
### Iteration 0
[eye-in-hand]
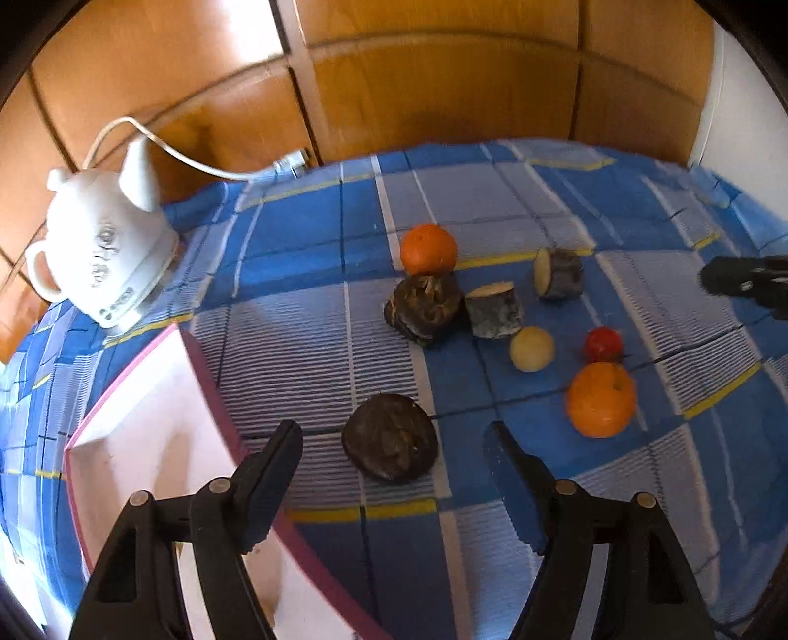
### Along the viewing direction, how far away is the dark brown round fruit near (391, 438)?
134 mm.


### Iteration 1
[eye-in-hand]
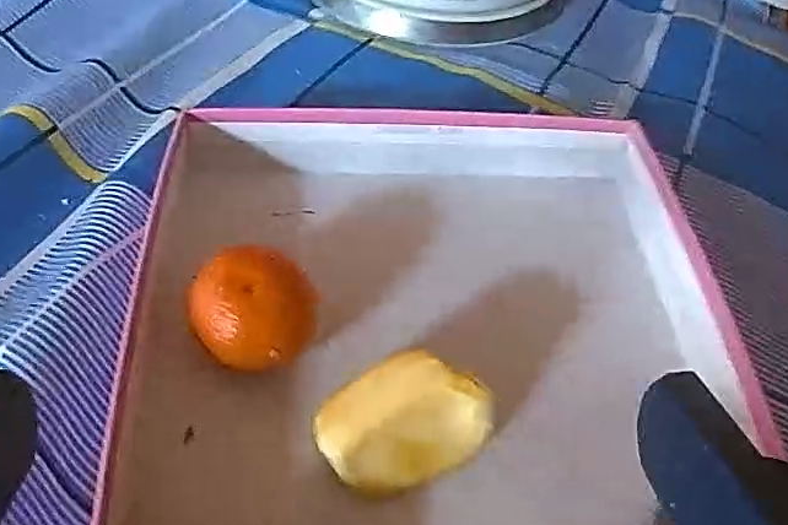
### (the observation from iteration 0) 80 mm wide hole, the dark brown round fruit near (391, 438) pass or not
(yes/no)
Yes.

